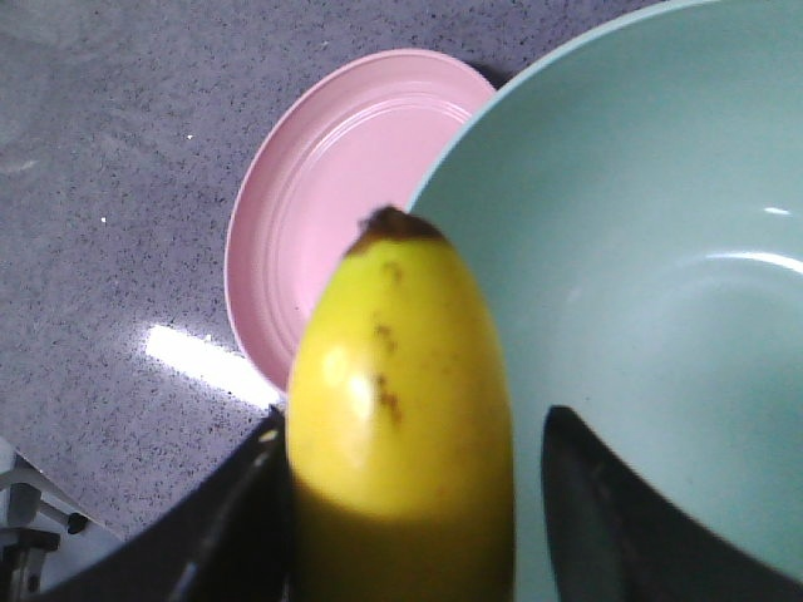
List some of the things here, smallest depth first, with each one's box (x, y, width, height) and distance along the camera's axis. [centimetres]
light green bowl: [414, 0, 389, 602]; 24.2 cm
pink plate: [225, 49, 269, 341]; 36.9 cm

